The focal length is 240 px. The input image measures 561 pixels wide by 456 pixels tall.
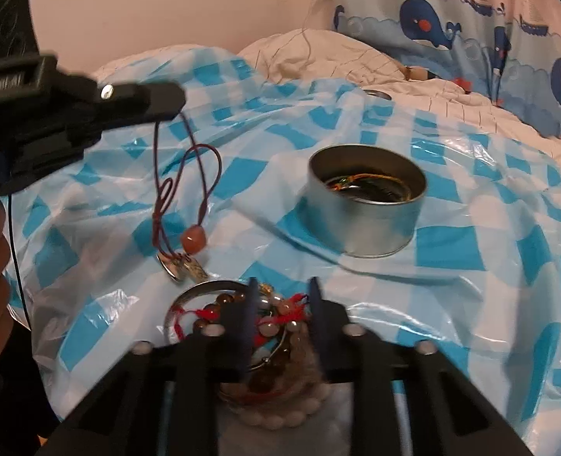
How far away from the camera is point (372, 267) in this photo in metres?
0.158

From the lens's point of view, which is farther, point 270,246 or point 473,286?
point 270,246

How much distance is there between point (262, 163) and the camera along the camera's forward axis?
0.780 feet

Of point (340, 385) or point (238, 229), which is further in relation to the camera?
point (238, 229)

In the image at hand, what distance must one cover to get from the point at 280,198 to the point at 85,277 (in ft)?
0.605

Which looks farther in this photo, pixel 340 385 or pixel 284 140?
pixel 284 140

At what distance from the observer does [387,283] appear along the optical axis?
148 millimetres

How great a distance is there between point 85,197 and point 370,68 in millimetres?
981

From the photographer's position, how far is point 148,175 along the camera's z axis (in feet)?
0.924

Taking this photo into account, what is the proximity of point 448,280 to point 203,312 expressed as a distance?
155 mm

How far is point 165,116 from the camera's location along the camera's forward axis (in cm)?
9.3

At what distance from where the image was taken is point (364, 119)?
39.9 cm

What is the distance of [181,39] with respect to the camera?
0.591 metres

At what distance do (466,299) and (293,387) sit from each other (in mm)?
121

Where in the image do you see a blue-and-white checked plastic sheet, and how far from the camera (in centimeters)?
[476,278], 11.9 centimeters

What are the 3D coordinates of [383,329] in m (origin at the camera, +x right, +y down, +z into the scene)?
(0.061, 0.060, 0.123)

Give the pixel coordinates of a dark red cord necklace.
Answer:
(189,184)

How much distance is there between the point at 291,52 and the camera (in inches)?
25.36

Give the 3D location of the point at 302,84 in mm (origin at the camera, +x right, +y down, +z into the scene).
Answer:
(58, -384, 553)

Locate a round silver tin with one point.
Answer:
[366,210]
